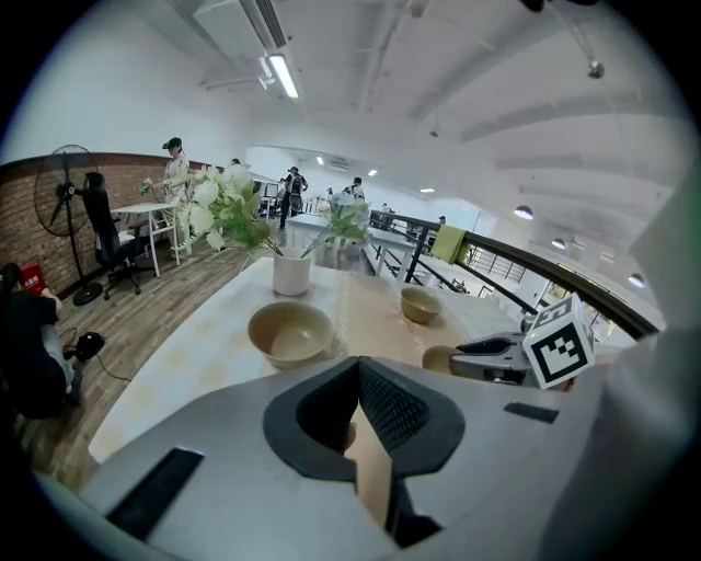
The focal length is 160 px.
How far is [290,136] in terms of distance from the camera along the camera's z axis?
2925 millimetres

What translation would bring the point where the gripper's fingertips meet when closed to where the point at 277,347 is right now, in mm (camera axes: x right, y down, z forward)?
(-120, 48, 113)

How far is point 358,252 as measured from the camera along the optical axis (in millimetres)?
3544

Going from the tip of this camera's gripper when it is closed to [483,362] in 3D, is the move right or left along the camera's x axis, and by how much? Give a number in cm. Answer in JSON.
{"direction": "right", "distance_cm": 16.3}

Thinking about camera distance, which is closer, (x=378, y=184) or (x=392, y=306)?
(x=392, y=306)

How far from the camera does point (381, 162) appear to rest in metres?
3.367

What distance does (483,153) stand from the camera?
2.980 m

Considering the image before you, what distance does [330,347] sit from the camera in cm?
25.2

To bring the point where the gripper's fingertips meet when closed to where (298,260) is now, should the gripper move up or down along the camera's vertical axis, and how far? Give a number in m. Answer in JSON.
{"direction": "up", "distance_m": 0.093}

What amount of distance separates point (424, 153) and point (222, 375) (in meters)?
4.730

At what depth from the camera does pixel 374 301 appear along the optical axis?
0.417m

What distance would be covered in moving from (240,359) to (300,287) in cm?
19.6

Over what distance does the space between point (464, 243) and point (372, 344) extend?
1119 millimetres

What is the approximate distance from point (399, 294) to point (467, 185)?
4.860 m

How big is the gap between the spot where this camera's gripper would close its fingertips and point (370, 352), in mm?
168

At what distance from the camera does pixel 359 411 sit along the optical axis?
0.168 meters

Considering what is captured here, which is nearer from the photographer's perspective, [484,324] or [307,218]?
[484,324]

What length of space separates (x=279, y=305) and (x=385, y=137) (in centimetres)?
438.6

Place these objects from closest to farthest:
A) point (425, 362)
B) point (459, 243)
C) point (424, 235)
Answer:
1. point (425, 362)
2. point (459, 243)
3. point (424, 235)

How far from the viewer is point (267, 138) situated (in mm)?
2878

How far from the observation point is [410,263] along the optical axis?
1.707 m

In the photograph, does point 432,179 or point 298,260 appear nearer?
point 298,260

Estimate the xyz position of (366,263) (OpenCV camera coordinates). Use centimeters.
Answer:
(24.3, -30.0, 305.7)

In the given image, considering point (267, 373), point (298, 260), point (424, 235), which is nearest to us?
point (267, 373)

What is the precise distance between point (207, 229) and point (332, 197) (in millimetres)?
280

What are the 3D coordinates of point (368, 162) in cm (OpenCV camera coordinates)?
(35.1, -270.6, 334.9)

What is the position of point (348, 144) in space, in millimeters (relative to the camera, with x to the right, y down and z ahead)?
(-102, -3069, 3124)
